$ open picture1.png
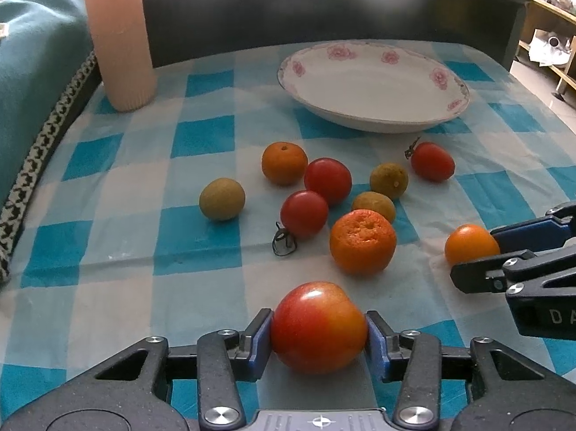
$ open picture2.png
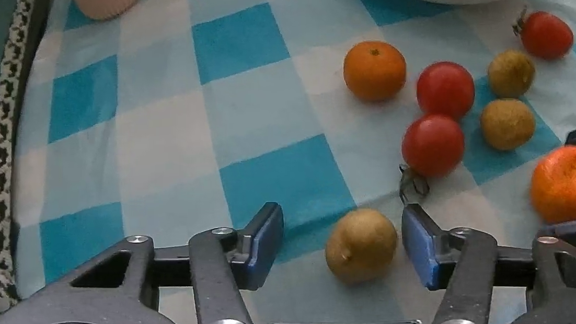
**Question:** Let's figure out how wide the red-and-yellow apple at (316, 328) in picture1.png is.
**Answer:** ~3.7 cm

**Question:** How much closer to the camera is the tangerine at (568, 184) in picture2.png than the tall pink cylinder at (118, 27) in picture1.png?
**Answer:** 7.5 cm

